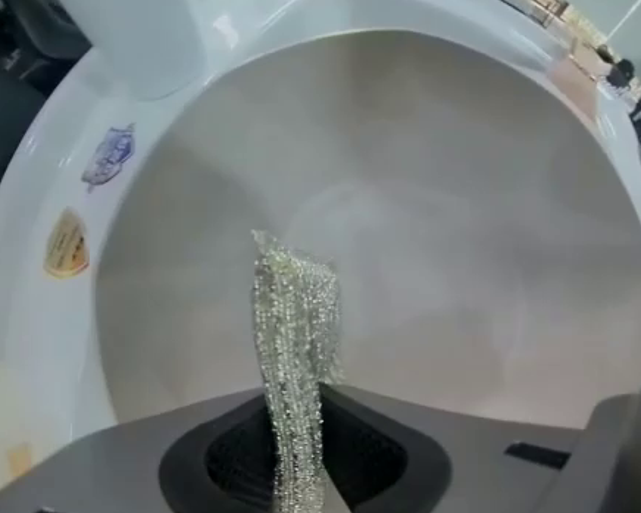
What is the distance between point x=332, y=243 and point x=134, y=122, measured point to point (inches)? They're about 5.5 inches apart.
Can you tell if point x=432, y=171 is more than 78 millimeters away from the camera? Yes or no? yes
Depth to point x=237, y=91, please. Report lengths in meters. It's about 0.100 meters away.
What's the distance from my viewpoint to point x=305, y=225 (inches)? Looks like 5.8 inches.
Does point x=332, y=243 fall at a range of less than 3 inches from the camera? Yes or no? no
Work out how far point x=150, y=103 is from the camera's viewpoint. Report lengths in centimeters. Roughly 9.2 centimeters from the viewpoint.
